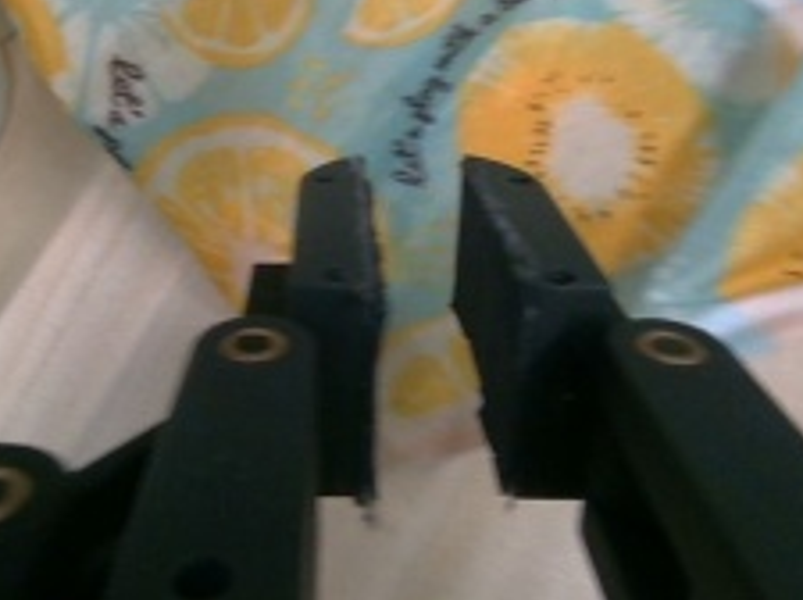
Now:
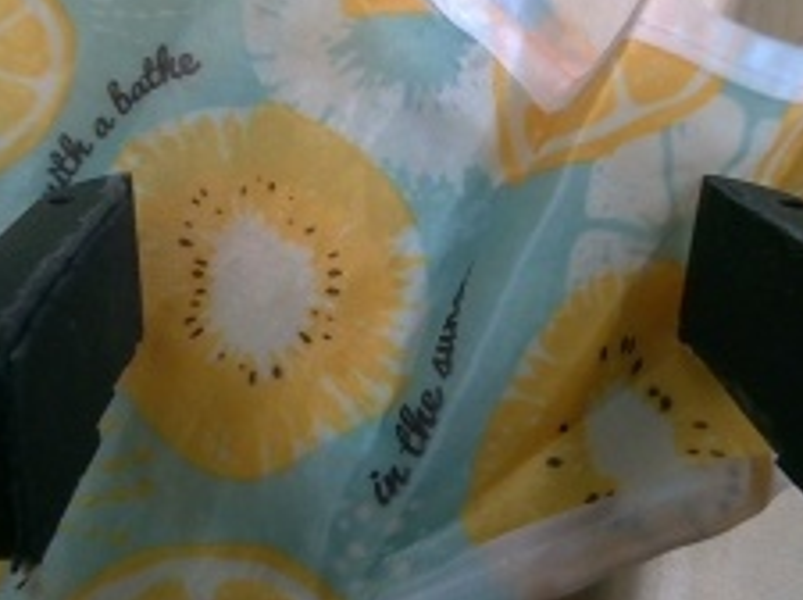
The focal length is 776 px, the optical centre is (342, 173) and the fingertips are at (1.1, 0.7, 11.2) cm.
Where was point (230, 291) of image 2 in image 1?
[567, 147]
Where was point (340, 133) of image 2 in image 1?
[664, 55]
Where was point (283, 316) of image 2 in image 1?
[610, 173]
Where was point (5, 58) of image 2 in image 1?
out of view
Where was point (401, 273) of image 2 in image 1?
[701, 160]
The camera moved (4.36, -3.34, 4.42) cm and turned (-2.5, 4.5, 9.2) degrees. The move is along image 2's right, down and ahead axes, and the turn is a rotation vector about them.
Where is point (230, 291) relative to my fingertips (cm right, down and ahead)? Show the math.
Match in image 1: (567, 147)
Lens distortion: small
Corrected for the turn = (567, 147) rotated by (2.5, -4.5, -9.2) degrees = (494, 84)
Shift in x = 494 − 230 = 264 px
Pixels from centre = 494 − 342 = 152 px
Depth = (focal length × move right − pixels from centre × move ahead) / shift = (776 × 4.36 − 152 × 4.42) / 264 = (3383.36 − 671.84) / 264 = 2711.52 / 264 = 10.3 cm
Right of the camera = (x − centre x) × depth / focal length = (230 − 342) × 10.3 / 776 = -1.5 cm
Down from the camera = (y − centre y) × depth / focal length = (291 − 173) × 10.3 / 776 = 1.6 cm
Offset = (right, down, depth) − fingertips = (-1.5, 1.6, 10.3) − (1.1, 0.7, 11.2) = (-2.6, 0.9, -0.9) cm
Is that point where the fingertips would close? maybe
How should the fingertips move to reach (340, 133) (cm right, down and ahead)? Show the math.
Match in image 1: (664, 55)
Lens distortion: small
Corrected for the turn = (664, 55) rotated by (2.5, -4.5, -9.2) degrees = (572, -20)
Shift in x = 572 − 340 = 232 px
Pixels from centre = 572 − 342 = 230 px
Depth = (focal length × move right − pixels from centre × move ahead) / shift = (776 × 4.36 − 230 × 4.42) / 232 = (3383.36 − 1016.6) / 232 = 2366.76 / 232 = 10.2 cm
Right of the camera = (x − centre x) × depth / focal length = (340 − 342) × 10.2 / 776 = 0.0 cm
Down from the camera = (y − centre y) × depth / focal length = (133 − 173) × 10.2 / 776 = -0.5 cm
Offset = (right, down, depth) − fingertips = (0.0, -0.5, 10.2) − (1.1, 0.7, 11.2) = (-1.1, -1.2, -1.0) cm
Is that point where the fingertips would close? maybe
